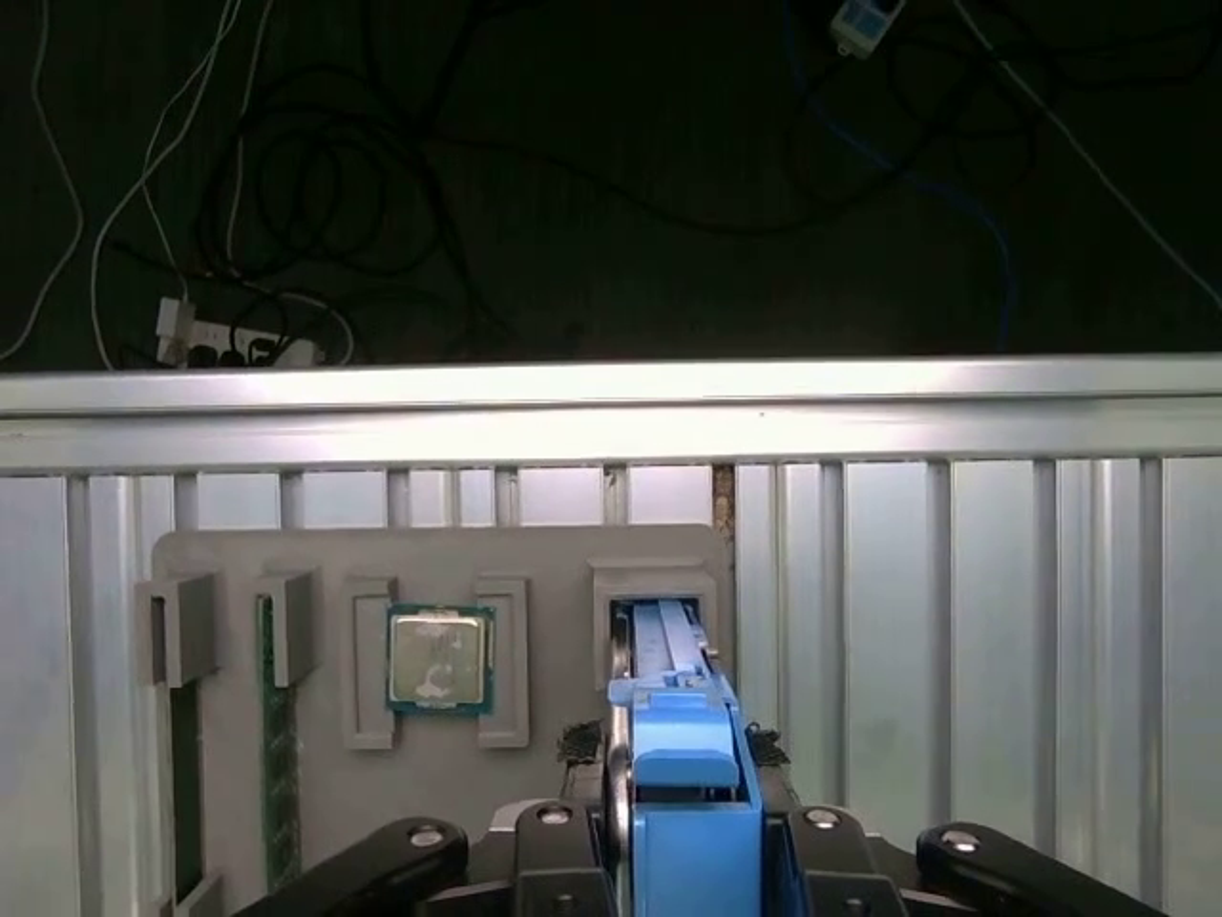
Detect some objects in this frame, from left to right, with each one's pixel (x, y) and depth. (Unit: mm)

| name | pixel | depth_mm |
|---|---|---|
| white plastic adapter | [176, 318] | 1071 |
| white power strip | [178, 331] | 1073 |
| green RAM module | [279, 740] | 254 |
| black cable | [302, 167] | 1088 |
| black cable | [359, 300] | 1090 |
| gray plastic tray | [361, 767] | 268 |
| green CPU chip | [440, 656] | 255 |
| black cable | [802, 220] | 1072 |
| blue cable | [967, 205] | 1072 |
| black cable | [982, 104] | 1065 |

